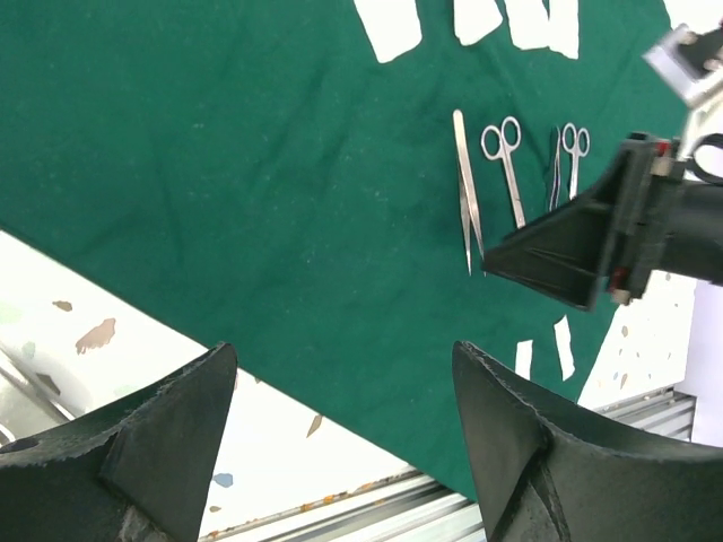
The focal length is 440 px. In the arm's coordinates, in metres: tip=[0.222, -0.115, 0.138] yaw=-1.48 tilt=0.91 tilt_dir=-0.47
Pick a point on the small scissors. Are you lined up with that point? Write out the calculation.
Small scissors: pixel (505, 149)
Going straight down, the gripper lands at: (226, 296)
Error right in the picture ≈ 0.244 m
Error up in the picture ≈ 0.107 m
Picture right, in the arm's axes = (cos(yaw), sin(yaw)) = (cos(-1.48), sin(-1.48)) = (0.091, -0.996)
Picture up, in the arm's axes = (-sin(yaw), cos(yaw)) = (0.996, 0.091)
Move = error right * picture right + error up * picture up = 0.244 * (0.091, -0.996) + 0.107 * (0.996, 0.091) = (0.129, -0.233) m
Target = tip + move = (0.222, -0.115) + (0.129, -0.233) = (0.351, -0.348) m
Length of the move = sqrt(0.129^2 + (-0.233)^2) = 0.266 m
Lined up (within 0.02 m)? 0.266 >= 0.02, so no
